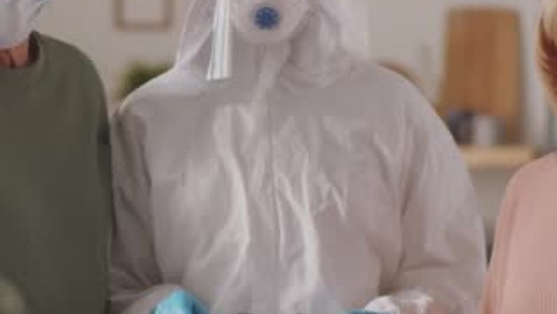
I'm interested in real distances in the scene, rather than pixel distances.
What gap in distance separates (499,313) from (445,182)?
8.8 inches

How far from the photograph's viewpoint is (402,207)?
2.26 meters

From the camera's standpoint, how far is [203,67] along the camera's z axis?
7.52ft

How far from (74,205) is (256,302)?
11.2 inches

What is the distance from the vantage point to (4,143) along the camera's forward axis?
80.0 inches

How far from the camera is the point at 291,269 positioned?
2.18 m

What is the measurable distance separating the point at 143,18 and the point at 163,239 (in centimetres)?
388

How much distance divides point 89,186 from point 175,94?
221 millimetres

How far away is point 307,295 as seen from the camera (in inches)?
84.8

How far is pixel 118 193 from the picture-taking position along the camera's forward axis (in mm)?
2258

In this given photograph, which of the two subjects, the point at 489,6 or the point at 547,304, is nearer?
the point at 547,304

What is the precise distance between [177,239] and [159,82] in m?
0.25

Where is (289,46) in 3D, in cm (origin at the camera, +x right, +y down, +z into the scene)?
(2, -16, 226)

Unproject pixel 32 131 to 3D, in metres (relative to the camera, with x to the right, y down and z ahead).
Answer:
(-0.33, -0.03, 2.07)

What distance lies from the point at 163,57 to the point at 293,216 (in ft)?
12.7

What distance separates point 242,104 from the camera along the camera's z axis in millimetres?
2254

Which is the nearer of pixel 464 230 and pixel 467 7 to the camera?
pixel 464 230

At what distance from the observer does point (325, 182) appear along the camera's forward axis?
7.23ft

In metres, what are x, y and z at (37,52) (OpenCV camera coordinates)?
(-0.34, -0.15, 2.16)

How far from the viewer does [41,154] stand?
6.81 ft

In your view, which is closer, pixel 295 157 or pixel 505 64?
pixel 295 157
